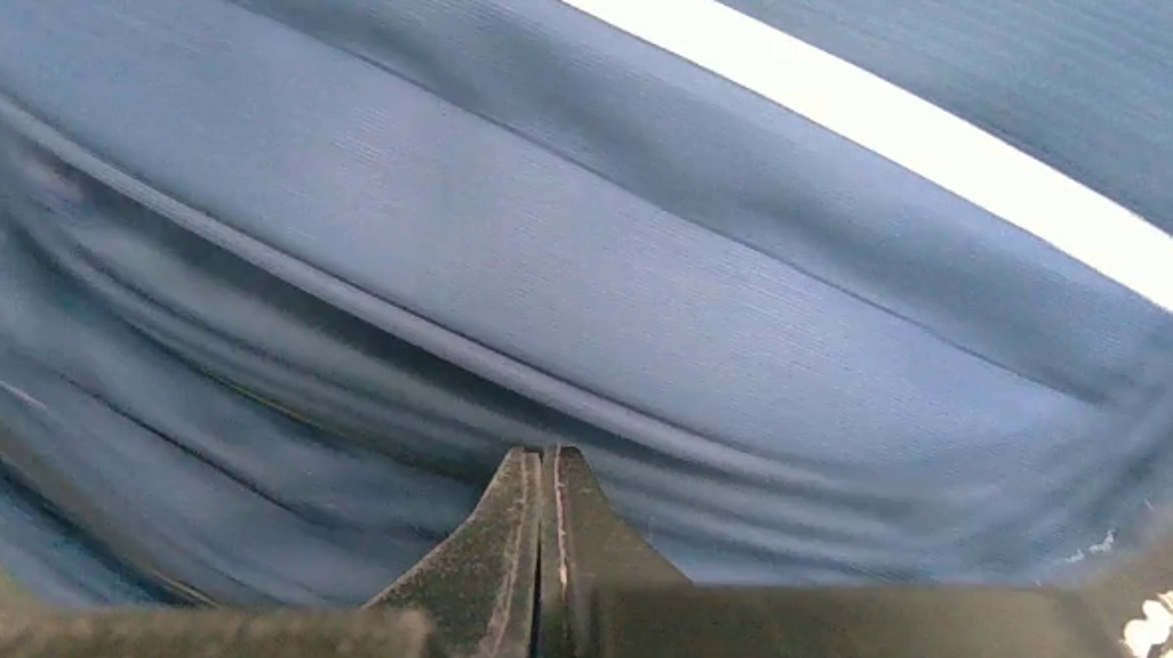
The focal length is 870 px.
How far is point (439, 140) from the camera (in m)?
0.169
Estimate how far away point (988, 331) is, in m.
0.171
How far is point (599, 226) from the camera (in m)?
0.171
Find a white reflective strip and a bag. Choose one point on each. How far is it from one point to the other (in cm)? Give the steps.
White reflective strip: at (826, 86), depth ≈ 16.4 cm
Bag: at (607, 266), depth ≈ 17.0 cm
Gap across the image ≈ 5.4 cm
Depth gap = 17.0 - 16.4 = 0.6 cm
Total distance = √(gap across the image² + depth gap²) = √(5.4² + 0.6²) = 5.4 cm
